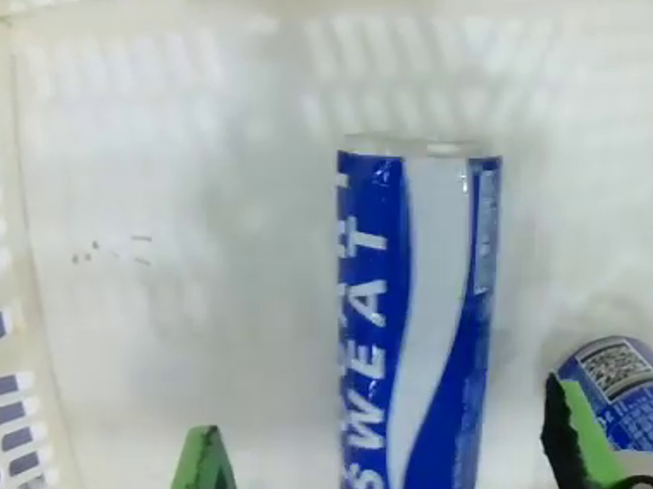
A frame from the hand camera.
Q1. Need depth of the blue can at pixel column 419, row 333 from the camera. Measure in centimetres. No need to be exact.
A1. about 19 cm

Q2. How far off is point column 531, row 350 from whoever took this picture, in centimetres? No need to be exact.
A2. about 24 cm

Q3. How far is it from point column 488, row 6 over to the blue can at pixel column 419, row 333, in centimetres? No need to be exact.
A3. about 12 cm

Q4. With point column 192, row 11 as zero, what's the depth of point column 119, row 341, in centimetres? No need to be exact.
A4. about 3 cm

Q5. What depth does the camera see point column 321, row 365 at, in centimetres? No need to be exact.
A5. about 24 cm

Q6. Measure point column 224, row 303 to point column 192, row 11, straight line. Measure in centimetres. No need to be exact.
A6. about 11 cm

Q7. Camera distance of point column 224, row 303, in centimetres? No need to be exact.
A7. about 24 cm

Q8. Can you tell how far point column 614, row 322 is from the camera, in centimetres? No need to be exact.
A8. about 23 cm

